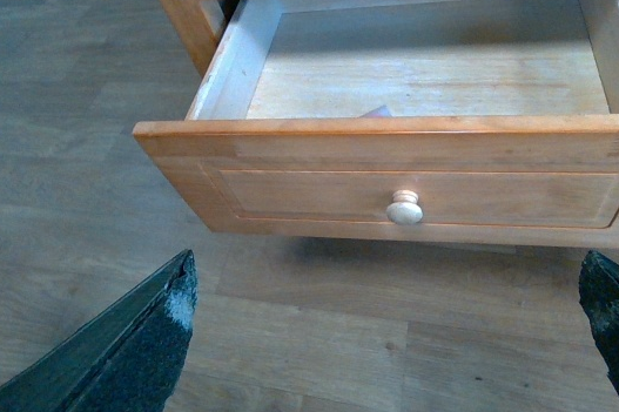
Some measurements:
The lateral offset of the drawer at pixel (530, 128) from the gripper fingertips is 9.8cm right.
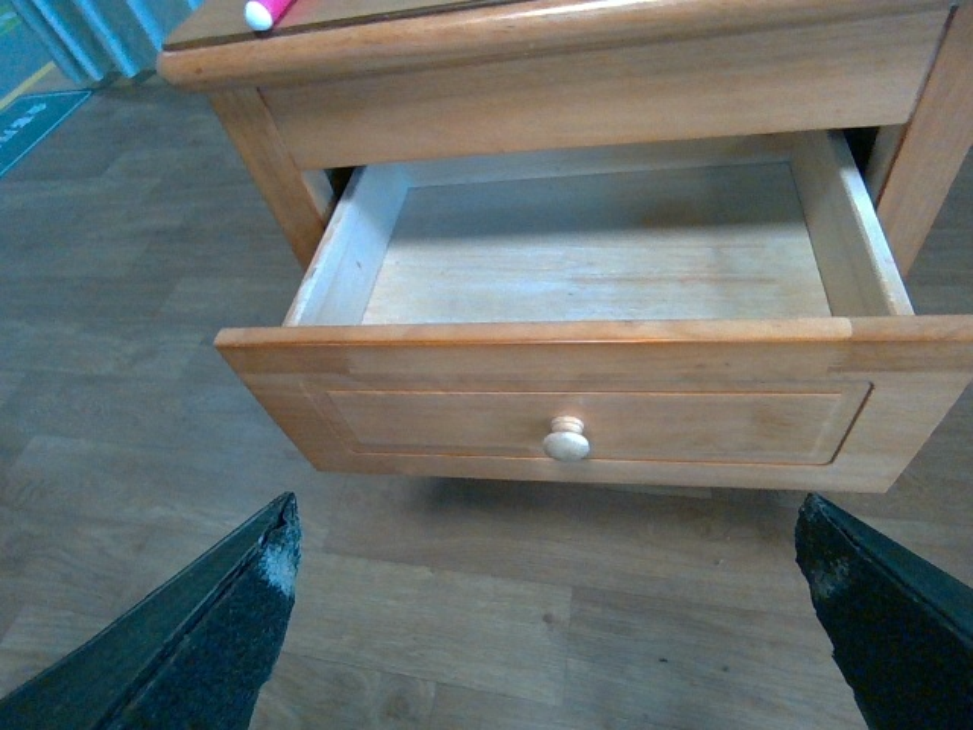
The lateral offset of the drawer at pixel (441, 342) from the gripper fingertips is 3.1cm left.
